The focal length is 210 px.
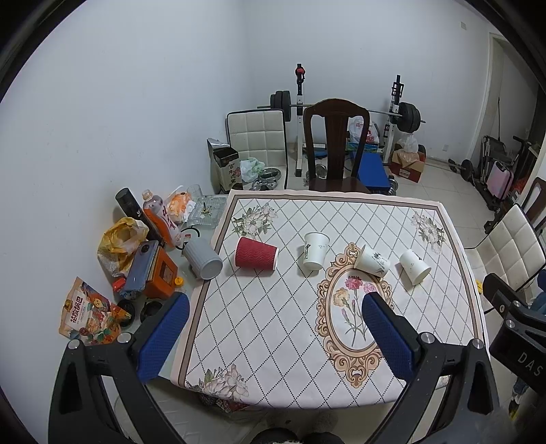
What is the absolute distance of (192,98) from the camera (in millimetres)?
848

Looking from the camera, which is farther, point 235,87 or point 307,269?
point 235,87

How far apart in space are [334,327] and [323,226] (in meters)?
0.33

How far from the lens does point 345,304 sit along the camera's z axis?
499 millimetres

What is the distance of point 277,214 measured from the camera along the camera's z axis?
0.73 m

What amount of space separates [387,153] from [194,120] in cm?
203.9

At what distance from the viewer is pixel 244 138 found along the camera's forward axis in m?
1.38

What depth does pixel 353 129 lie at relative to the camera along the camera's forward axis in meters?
1.90

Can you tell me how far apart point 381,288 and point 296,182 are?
161.3cm

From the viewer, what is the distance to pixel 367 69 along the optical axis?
1496 mm

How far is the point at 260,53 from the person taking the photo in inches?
59.21

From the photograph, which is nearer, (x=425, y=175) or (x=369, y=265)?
(x=369, y=265)

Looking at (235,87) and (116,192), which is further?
(235,87)

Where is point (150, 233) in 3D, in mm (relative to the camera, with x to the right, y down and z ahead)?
(-408, 7, 601)

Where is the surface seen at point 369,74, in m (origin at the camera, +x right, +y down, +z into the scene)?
(0.982, -1.620, 1.539)

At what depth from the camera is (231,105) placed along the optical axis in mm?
1355

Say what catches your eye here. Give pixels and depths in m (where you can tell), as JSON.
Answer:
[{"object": "grey ribbed cup", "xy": [203, 257], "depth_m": 0.541}, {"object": "table", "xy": [273, 342], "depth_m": 0.455}, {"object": "dark wooden chair", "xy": [336, 144], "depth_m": 1.207}, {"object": "red ribbed paper cup", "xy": [256, 256], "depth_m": 0.546}, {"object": "white cup", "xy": [314, 250], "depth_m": 0.550}, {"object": "snack bag", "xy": [89, 313]}]

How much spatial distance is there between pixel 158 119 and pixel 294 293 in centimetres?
80.3
